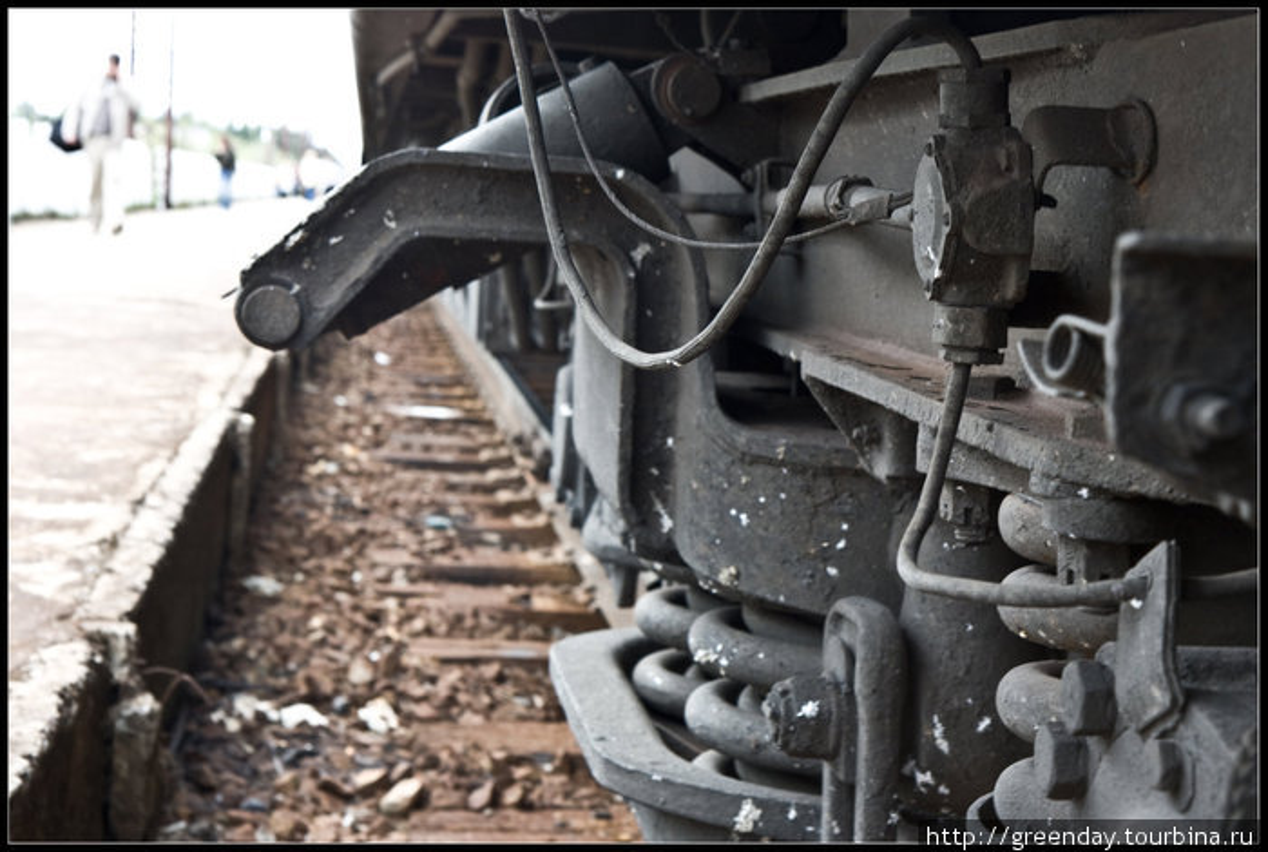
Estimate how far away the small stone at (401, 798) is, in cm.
368.8
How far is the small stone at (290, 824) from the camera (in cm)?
352.6
